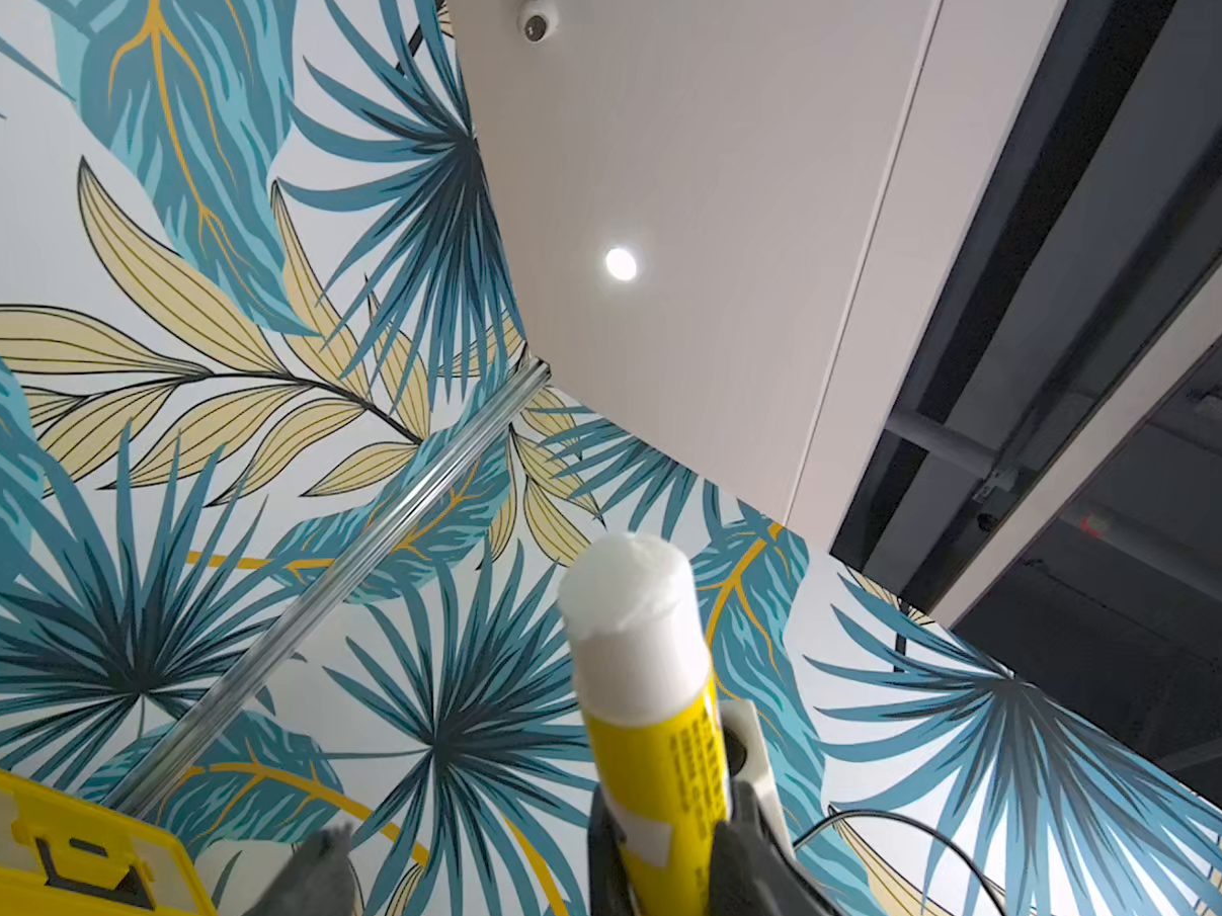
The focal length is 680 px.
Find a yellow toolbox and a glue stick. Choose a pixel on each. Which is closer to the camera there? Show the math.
Yellow toolbox: pixel (13, 881), depth ≈ 53.0 cm
Glue stick: pixel (627, 598), depth ≈ 10.5 cm
Comparison: 10.5 < 53.0
Answer: glue stick
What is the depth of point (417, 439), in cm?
96.8
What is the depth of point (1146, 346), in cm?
156.3
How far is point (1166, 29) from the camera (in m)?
1.552
